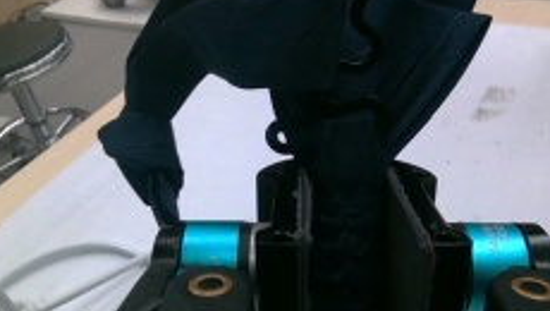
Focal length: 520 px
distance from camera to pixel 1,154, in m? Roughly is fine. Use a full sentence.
The depth of pixel 1,154 is 1.52 m.
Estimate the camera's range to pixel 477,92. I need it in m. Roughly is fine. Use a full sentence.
From the lens, pixel 477,92 is about 0.42 m away.
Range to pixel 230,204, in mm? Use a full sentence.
Pixel 230,204 appears at a camera distance of 361 mm.
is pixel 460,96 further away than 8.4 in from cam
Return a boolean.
True
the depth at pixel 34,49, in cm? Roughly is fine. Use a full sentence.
Pixel 34,49 has a depth from the camera of 121 cm.
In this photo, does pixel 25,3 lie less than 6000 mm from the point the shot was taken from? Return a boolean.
True
